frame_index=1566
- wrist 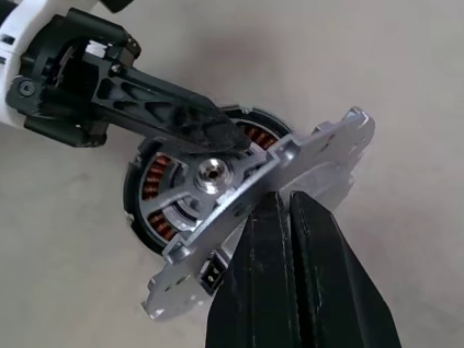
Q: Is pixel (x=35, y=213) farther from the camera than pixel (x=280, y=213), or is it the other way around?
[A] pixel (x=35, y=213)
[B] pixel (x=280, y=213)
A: A
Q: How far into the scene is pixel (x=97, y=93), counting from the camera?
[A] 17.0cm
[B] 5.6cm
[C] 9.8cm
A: A
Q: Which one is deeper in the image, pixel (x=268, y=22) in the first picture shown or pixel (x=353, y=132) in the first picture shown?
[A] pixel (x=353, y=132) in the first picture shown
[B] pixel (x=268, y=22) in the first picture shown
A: B
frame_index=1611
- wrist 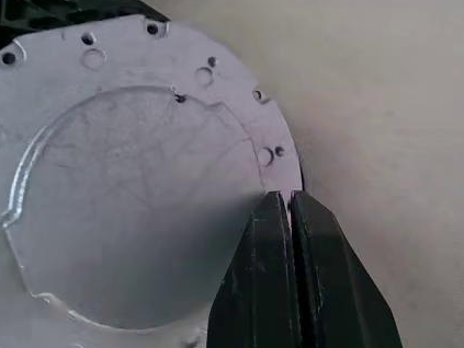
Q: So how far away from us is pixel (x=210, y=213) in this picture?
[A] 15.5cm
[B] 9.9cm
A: B
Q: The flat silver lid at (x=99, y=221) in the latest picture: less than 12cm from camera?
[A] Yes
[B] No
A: A
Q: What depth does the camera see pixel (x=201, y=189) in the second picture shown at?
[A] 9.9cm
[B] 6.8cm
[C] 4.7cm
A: A
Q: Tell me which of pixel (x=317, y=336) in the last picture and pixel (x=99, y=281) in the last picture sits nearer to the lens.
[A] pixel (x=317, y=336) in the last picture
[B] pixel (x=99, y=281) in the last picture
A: A
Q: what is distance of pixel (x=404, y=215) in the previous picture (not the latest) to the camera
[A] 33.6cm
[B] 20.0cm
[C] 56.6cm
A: B
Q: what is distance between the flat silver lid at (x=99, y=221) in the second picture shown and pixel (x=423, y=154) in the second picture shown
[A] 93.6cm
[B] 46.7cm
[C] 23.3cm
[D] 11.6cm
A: D
